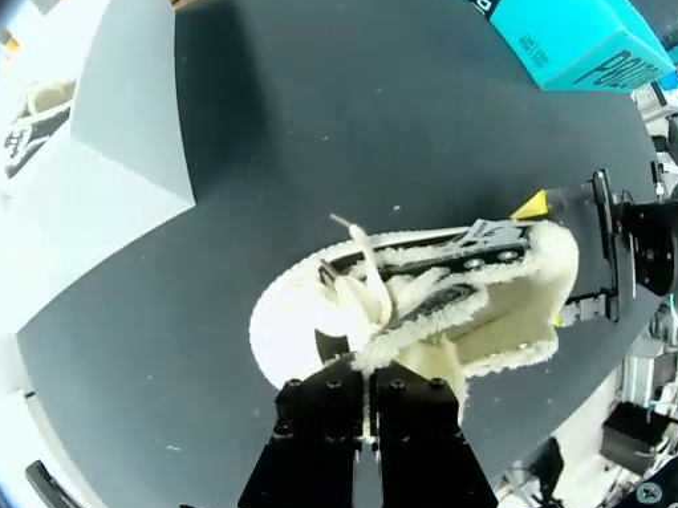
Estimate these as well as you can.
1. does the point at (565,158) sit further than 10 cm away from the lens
yes
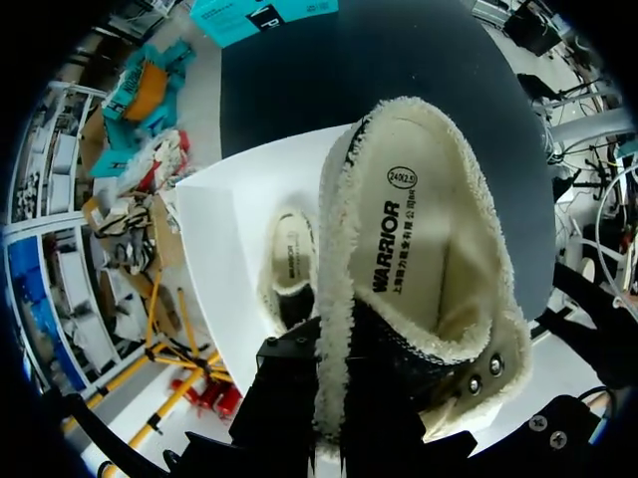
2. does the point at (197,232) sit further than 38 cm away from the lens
no
